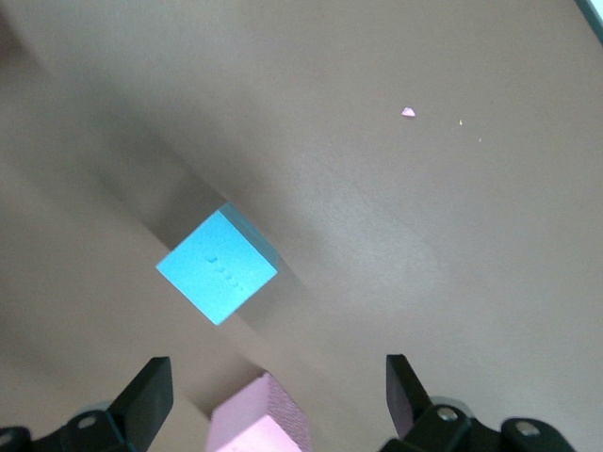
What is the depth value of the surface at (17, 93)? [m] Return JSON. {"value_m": 0.274}
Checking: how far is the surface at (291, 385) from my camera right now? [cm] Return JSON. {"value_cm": 33.4}
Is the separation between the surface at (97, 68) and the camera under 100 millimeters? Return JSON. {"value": false}
